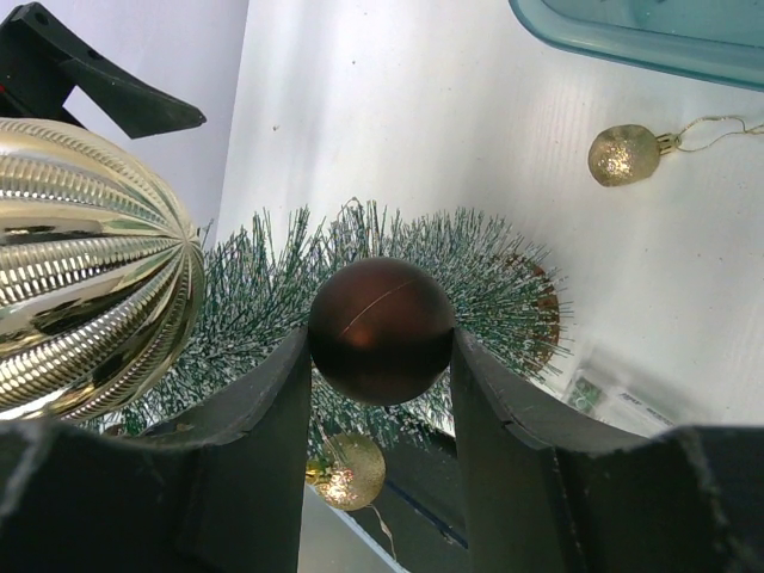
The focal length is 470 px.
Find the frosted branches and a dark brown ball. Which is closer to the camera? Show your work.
Frosted branches: at (476, 270), depth ≈ 26.1 cm
Dark brown ball: at (382, 331), depth ≈ 13.4 cm
Comparison: 13.4 < 26.1
Closer to the camera: dark brown ball
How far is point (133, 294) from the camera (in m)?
0.10
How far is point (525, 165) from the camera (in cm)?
34.1
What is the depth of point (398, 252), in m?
0.24
